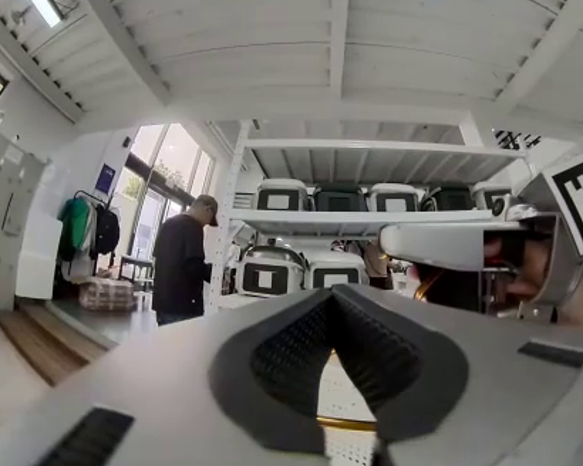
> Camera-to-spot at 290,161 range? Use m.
1.31 m from the camera.
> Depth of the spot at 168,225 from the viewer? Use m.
The camera is 1.34 m from the spot at 168,225.
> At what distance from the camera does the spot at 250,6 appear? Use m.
The camera is 0.98 m from the spot at 250,6.
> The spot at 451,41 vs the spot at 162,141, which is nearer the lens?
It's the spot at 451,41.
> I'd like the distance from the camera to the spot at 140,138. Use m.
Its depth is about 3.38 m.
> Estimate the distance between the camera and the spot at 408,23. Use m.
It's roughly 0.94 m from the lens.
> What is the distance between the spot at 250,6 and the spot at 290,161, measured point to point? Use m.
~1.18 m
